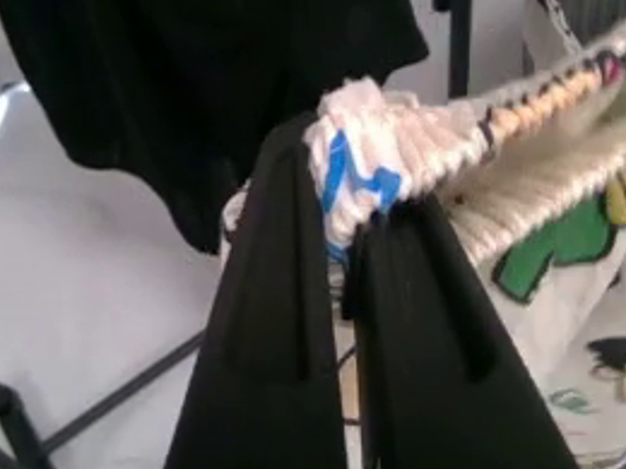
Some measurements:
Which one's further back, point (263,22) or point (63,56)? Point (63,56).
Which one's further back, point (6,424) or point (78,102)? Point (6,424).
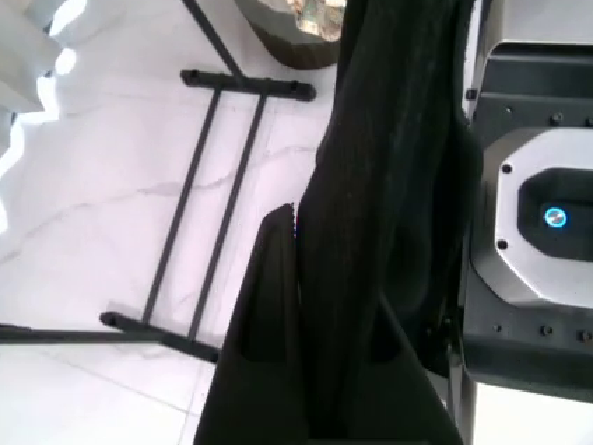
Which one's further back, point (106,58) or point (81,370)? Point (106,58).
